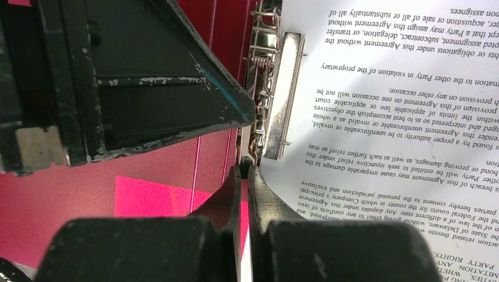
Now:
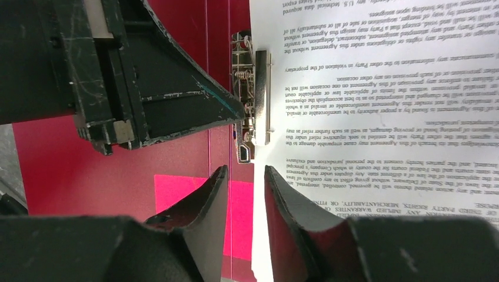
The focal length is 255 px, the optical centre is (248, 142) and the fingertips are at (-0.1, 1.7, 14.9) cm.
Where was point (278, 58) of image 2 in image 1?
[314, 48]
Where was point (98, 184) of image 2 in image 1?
[35, 182]
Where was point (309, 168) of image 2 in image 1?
[330, 197]
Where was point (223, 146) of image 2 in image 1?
[219, 153]
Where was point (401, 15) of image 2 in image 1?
[490, 19]
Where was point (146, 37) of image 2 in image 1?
out of view
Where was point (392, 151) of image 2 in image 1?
[436, 190]
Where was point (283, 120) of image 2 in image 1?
[306, 131]
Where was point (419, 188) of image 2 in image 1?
[458, 238]
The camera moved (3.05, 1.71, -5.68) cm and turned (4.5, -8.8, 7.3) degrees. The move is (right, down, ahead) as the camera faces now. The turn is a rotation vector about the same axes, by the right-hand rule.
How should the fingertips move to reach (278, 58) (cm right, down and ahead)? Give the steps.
In image 1: (314, 48)
Lens distortion: small
Corrected for the turn = (314, 48) rotated by (-4.5, 8.8, -7.3) degrees = (343, 56)
Disparity in x = 343 - 278 = 65 px
Pixels from centre = 343 - 248 = 95 px
Depth = (focal length * move right - pixels from centre * move ahead) / disparity = (255 * 3.05 - 95 * (-5.68)) / 65 = (777.75 - (-539.6)) / 65 = 1317.35 / 65 = 20.3 cm
Right of the camera = (x - centre x) * depth / focal length = (278 - 248) * 20.3 / 255 = 2.4 cm
Down from the camera = (y - centre y) * depth / focal length = (58 - 142) * 20.3 / 255 = -6.7 cm
From the fingertips = (right, down, depth) - fingertips = (2.4, -6.7, 20.3) - (-0.1, 1.7, 14.9) = (2.5, -8.4, 5.4) cm
Would closing now pinch that exact spot? no
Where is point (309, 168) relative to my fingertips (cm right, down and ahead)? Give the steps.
In image 1: (330, 197)
Lens distortion: small
Corrected for the turn = (330, 197) rotated by (-4.5, 8.8, -7.3) degrees = (386, 208)
Disparity in x = 386 - 309 = 77 px
Pixels from centre = 386 - 248 = 138 px
Depth = (focal length * move right - pixels from centre * move ahead) / disparity = (255 * 3.05 - 138 * (-5.68)) / 77 = (777.75 - (-783.84)) / 77 = 1561.59 / 77 = 20.3 cm
Right of the camera = (x - centre x) * depth / focal length = (309 - 248) * 20.3 / 255 = 4.9 cm
Down from the camera = (y - centre y) * depth / focal length = (168 - 142) * 20.3 / 255 = 2.1 cm
From the fingertips = (right, down, depth) - fingertips = (4.9, 2.1, 20.3) - (-0.1, 1.7, 14.9) = (5.0, 0.4, 5.4) cm
Would closing now pinch that exact spot? no
